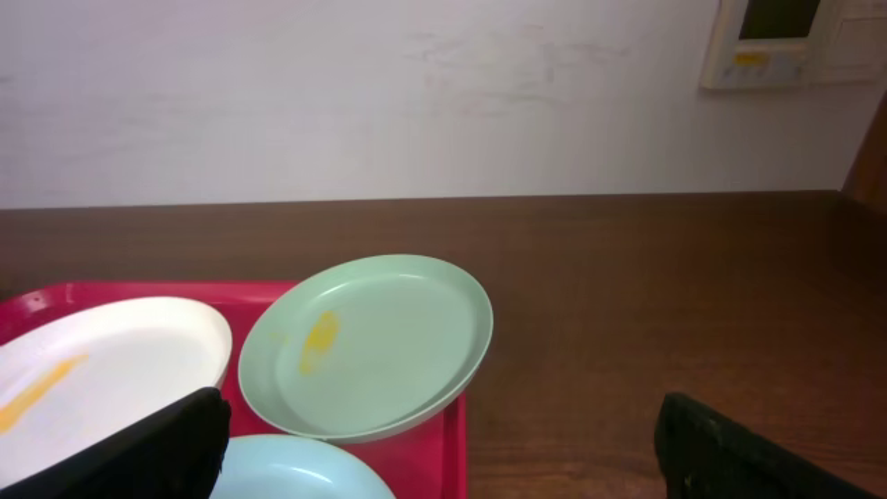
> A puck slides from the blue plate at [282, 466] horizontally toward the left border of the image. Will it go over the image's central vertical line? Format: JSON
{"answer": "no"}
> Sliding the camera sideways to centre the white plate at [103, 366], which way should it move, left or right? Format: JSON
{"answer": "left"}
